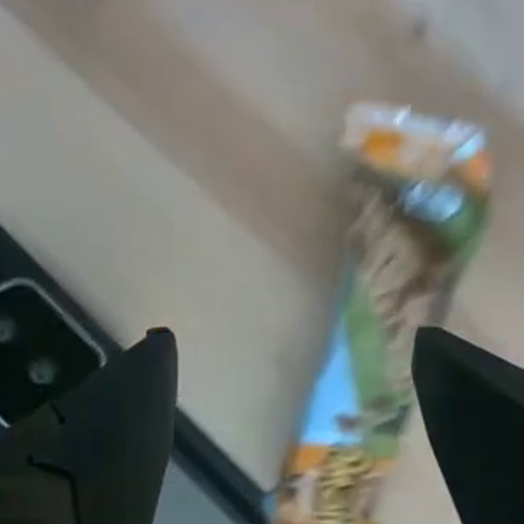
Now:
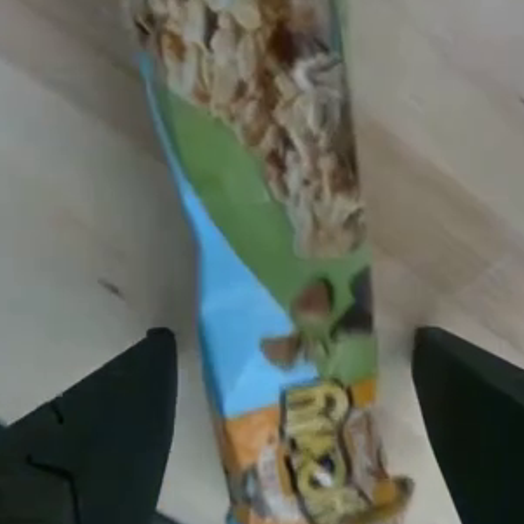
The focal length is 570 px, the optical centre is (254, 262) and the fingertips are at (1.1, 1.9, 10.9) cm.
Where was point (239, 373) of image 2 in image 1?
[317, 423]
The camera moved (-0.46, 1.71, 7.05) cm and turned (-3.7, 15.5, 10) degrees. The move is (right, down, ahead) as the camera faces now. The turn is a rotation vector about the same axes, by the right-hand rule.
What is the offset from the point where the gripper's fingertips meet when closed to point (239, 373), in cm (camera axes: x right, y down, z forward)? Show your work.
In image 1: (317, 423)
Lens distortion: too large to triangulate
Estimated depth ≈ 9.1 cm
Right of the camera = (x − centre x) × depth / focal length = (239 − 254) × 9.1 / 570 = -0.2 cm
Down from the camera = (y − centre y) × depth / focal length = (373 − 262) × 9.1 / 570 = 1.8 cm
From the fingertips = (right, down, depth) − fingertips = (-0.2, 1.8, 9.1) − (1.1, 1.9, 10.9) = (-1.3, -0.1, -1.8) cm
Between the fingers? yes
